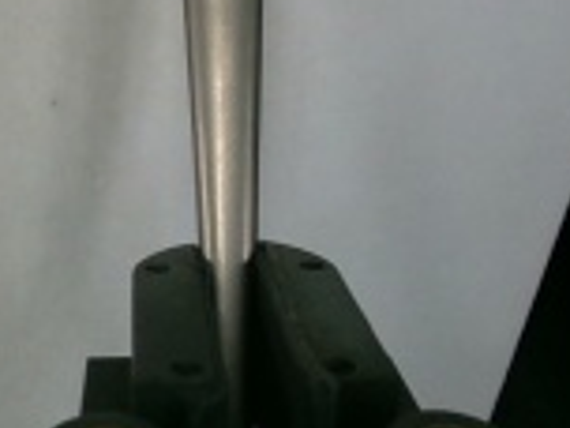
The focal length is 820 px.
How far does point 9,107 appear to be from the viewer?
0.127m

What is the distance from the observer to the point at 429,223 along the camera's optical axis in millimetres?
145

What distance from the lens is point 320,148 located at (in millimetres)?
141

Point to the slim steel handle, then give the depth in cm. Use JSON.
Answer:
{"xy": [219, 88], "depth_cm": 9.4}

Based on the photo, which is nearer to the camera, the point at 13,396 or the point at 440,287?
the point at 13,396

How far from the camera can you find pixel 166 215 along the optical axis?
13.3cm

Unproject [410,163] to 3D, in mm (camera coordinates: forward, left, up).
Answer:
(145, -21, 9)

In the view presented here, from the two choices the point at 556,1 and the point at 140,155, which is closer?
the point at 140,155

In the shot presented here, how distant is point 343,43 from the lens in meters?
0.143

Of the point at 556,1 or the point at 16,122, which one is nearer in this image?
the point at 16,122

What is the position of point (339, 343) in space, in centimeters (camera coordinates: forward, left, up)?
(7.9, -0.5, -1.2)

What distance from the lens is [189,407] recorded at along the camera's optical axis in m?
0.071

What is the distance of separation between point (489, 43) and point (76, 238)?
0.079 m

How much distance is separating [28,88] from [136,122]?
1.8 cm

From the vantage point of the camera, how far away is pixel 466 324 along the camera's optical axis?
0.146 meters

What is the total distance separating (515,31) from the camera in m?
0.151

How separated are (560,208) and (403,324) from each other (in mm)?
35
